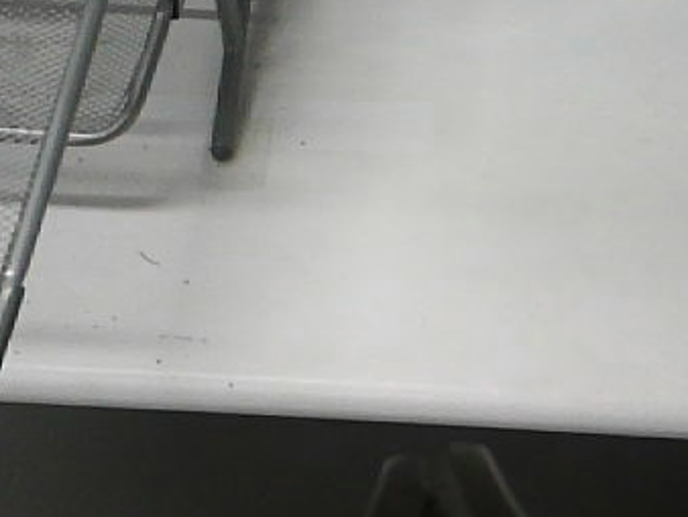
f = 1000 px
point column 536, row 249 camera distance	426 mm
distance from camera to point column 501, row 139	458 mm
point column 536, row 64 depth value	480 mm
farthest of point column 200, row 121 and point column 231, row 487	point column 231, row 487
